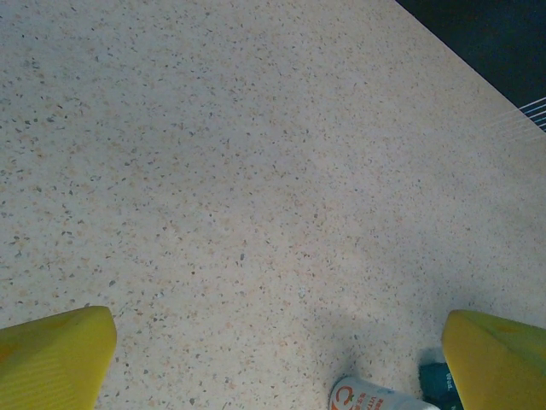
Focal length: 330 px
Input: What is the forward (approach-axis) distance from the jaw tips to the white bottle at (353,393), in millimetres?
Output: 100 mm.
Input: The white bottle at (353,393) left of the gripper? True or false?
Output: False.
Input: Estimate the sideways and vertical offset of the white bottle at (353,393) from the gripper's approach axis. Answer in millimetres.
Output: Right: 61 mm and down: 181 mm.
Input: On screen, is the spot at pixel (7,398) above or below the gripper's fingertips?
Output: Below.
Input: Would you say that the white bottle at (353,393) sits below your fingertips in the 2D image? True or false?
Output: True.
